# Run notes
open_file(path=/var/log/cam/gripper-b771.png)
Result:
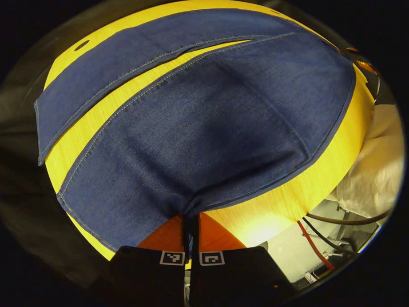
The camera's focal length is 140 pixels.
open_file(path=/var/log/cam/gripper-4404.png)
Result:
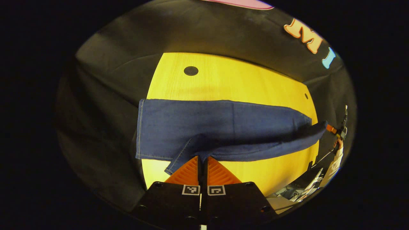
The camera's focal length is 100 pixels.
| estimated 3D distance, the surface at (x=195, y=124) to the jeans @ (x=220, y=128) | 0.07 m |
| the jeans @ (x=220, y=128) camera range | 0.29 m |
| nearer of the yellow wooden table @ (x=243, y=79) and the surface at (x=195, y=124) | the surface at (x=195, y=124) |
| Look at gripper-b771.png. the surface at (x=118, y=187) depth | 0.13 m |
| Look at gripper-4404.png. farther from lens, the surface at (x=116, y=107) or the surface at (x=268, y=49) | the surface at (x=116, y=107) |
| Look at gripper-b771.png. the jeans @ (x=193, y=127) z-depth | 0.13 m |
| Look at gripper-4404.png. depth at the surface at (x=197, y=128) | 0.28 m |
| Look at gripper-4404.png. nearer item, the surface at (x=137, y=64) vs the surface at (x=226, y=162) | the surface at (x=226, y=162) |
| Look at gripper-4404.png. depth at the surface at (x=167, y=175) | 0.23 m |
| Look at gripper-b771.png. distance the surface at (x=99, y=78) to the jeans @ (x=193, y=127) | 0.18 m |
